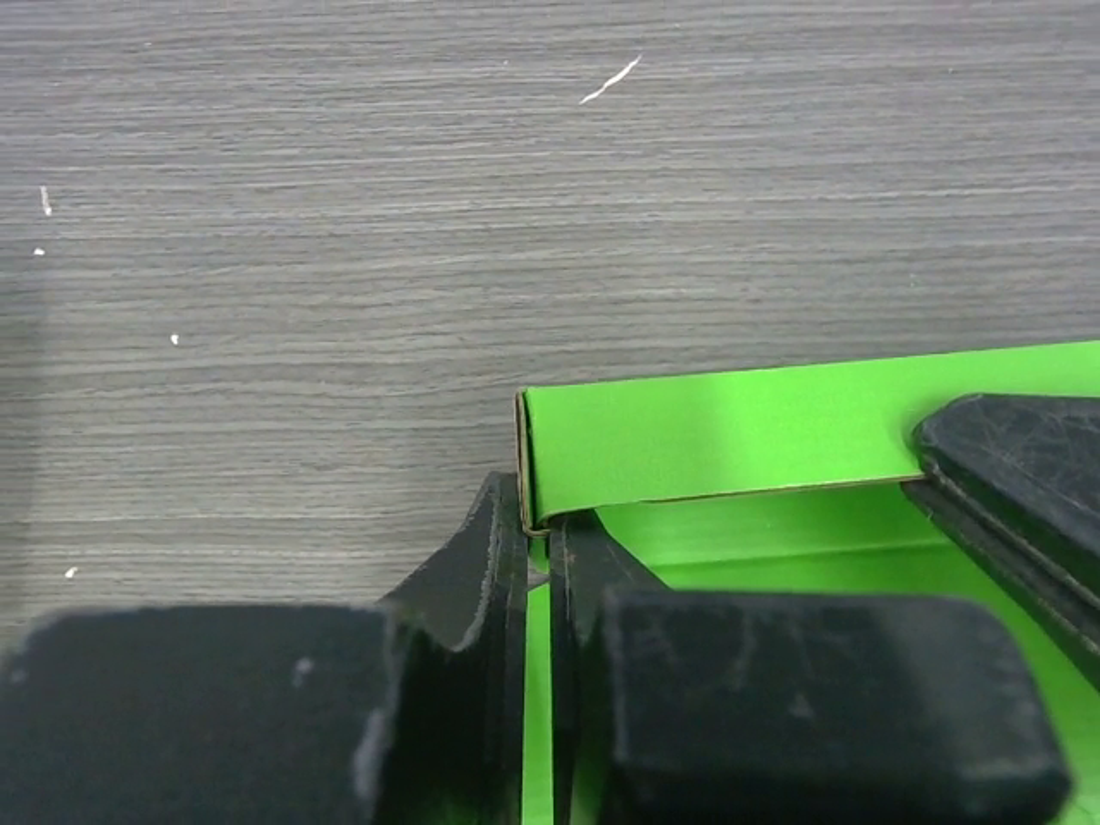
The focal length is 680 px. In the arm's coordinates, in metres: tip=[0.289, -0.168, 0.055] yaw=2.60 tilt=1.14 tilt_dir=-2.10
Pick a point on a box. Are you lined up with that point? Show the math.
Box: pixel (750, 480)
Spot straight below the gripper: (536, 498)
Error right in the image ~ 0.036 m
Error up in the image ~ -0.003 m
Image right, in the arm's axes = (cos(yaw), sin(yaw)) = (cos(2.60), sin(2.60)) = (-0.857, 0.516)
Image up, in the arm's axes = (-sin(yaw), cos(yaw)) = (-0.516, -0.857)
Move = error right * image right + error up * image up = 0.036 * (-0.857, 0.516) + (-0.003) * (-0.516, -0.857) = (-0.029, 0.021) m
Target = tip + move = (0.289, -0.168) + (-0.029, 0.021) = (0.260, -0.147) m
Length of the move = sqrt((-0.029)**2 + 0.021**2) = 0.036 m
Lined up (within 0.02 m)? 0.036 >= 0.02, so no
